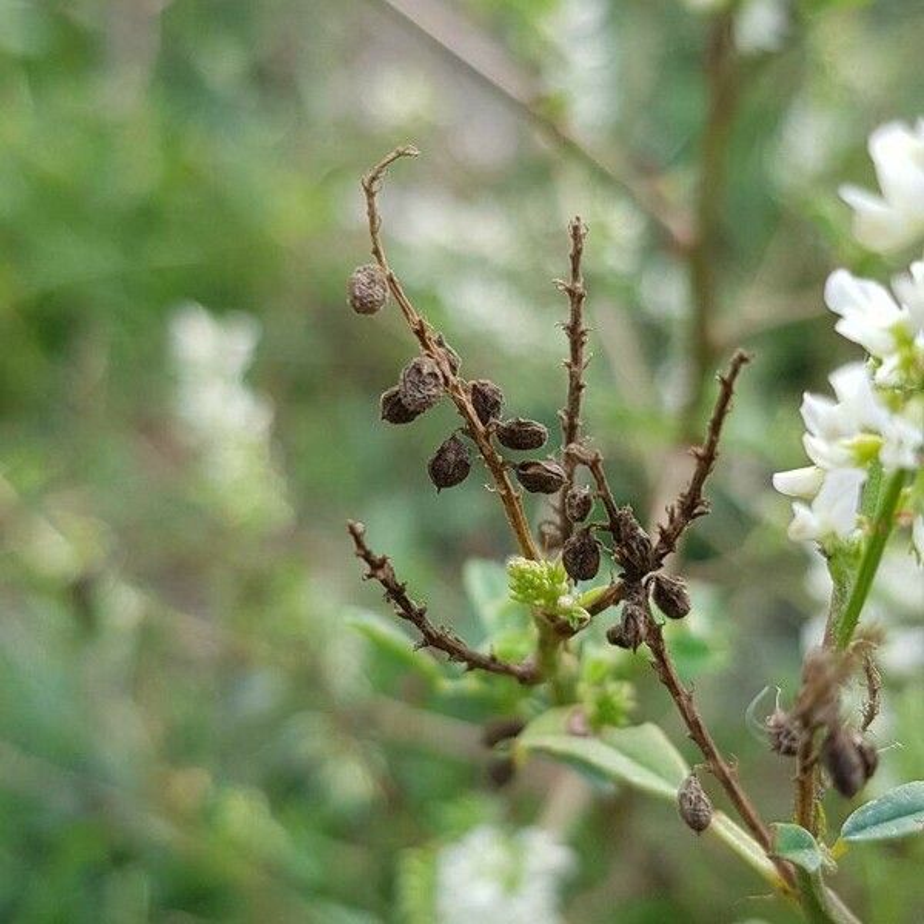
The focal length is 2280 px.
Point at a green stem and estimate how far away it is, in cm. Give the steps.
Pixel: (869, 561)
Opposite edges: (840, 649), (901, 470)
Size in the image = sqrt((901 - 840)**2 + (649 - 470)**2) = 189 px
Real size ~ 1.0 cm
Distance from the camera = focal length * real size / size in the image = 2280 * 1.0 / 189 = 12.1 cm
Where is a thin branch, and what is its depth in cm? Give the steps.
Pixel: (709, 207)
Opposite edges: (687, 438), (727, 13)
Size in the image = sqrt((727 - 687)**2 + (438 - 13)**2) = 427 px
Real size ~ 4.4 cm
Distance from the camera = focal length * real size / size in the image = 2280 * 4.4 / 427 = 23.5 cm
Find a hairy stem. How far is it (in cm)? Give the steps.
Pixel: (572, 364)
Opposite edges: (562, 539), (578, 216)
Size in the image = sqrt((578 - 562)**2 + (539 - 216)**2) = 323 px
Real size ~ 1.9 cm
Distance from the camera = focal length * real size / size in the image = 2280 * 1.9 / 323 = 13.4 cm
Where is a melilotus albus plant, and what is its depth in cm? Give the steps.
Pixel: (644, 578)
Opposite edges: (576, 220), (786, 898)
Size in the image = sqrt((786 - 576)**2 + (898 - 220)**2) = 710 px
Real size ~ 4.1 cm
Distance from the camera = focal length * real size / size in the image = 2280 * 4.1 / 710 = 13.2 cm
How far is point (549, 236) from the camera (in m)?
0.333
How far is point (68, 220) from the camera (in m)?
0.326
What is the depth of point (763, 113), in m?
0.346
